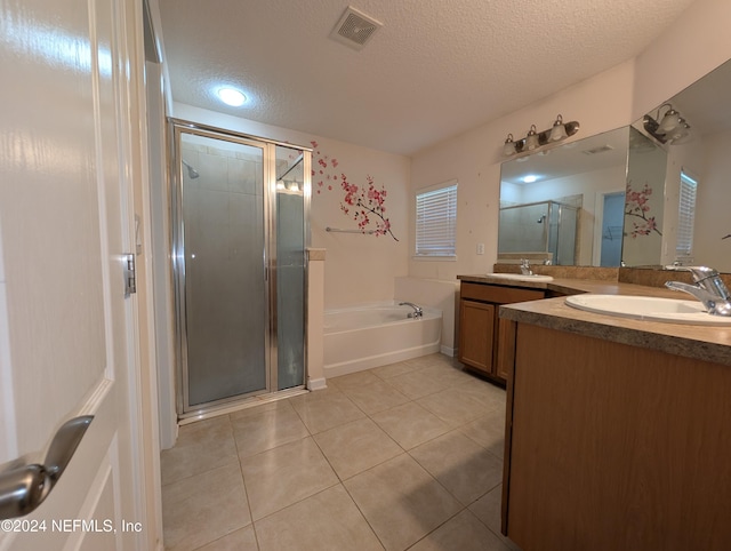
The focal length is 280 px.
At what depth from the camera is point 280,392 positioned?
2123 mm

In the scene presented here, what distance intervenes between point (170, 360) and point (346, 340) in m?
1.30

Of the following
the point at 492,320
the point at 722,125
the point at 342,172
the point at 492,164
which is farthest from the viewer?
the point at 342,172

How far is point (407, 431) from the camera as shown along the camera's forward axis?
1.69 meters

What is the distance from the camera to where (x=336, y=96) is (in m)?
2.32

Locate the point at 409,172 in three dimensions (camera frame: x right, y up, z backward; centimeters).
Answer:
(59, 138, -373)

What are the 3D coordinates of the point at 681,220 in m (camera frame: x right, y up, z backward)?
(1.62, 0.28, -1.44)

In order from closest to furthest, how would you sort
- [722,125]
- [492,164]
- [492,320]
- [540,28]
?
[722,125] → [540,28] → [492,320] → [492,164]

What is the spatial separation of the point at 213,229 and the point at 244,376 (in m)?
1.07

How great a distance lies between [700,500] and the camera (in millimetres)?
600

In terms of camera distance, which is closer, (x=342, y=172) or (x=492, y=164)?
(x=492, y=164)

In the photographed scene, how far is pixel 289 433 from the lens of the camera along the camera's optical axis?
167cm

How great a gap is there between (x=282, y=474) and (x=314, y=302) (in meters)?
1.11

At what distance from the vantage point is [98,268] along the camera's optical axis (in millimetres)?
470

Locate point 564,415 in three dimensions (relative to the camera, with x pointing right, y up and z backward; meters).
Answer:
(0.58, -0.41, -0.81)

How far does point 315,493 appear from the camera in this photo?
126 cm

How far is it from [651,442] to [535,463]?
1.09ft

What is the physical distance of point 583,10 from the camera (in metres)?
1.50

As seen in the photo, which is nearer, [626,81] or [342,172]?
[626,81]

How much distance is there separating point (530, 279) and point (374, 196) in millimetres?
2090

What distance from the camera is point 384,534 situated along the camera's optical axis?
42.6 inches

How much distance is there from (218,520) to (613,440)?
4.63ft

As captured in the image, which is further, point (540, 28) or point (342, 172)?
point (342, 172)
